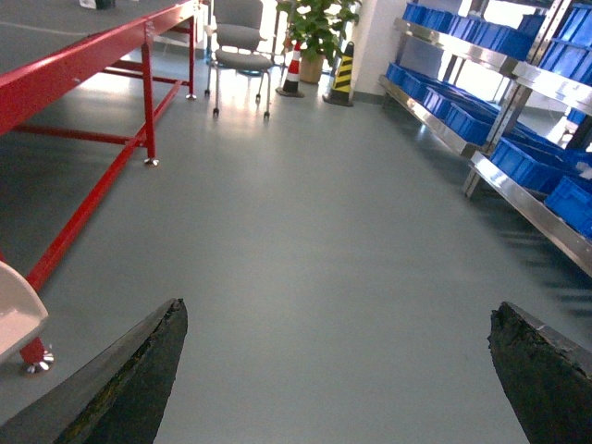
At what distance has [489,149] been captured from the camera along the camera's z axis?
2.501m

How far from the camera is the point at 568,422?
0.073m

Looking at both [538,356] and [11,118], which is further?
[11,118]

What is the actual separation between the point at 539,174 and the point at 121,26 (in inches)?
85.24

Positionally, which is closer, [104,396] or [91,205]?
[104,396]

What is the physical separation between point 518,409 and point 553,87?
2.286 m

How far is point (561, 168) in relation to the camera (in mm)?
2107

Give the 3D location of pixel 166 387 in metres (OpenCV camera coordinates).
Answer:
(-0.033, 0.038, 0.088)

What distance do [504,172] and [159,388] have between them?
8.069 feet

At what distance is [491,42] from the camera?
233.9cm

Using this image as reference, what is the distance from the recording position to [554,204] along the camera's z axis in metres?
1.876

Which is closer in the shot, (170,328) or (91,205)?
(170,328)

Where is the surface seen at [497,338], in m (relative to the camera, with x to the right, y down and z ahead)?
(0.051, 0.029, 0.096)

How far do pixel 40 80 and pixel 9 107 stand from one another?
0.485ft

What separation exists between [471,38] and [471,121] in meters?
0.599

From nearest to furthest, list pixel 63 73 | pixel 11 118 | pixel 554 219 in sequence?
pixel 11 118, pixel 63 73, pixel 554 219

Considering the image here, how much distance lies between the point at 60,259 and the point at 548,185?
2.388 m

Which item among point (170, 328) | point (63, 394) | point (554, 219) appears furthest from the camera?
point (554, 219)

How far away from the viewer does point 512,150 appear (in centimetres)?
213.7

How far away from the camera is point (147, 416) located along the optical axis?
79 mm

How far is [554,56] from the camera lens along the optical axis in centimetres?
191.6

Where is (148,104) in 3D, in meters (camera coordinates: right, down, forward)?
(-0.871, -0.694, 2.045)

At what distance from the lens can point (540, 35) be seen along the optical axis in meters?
2.102
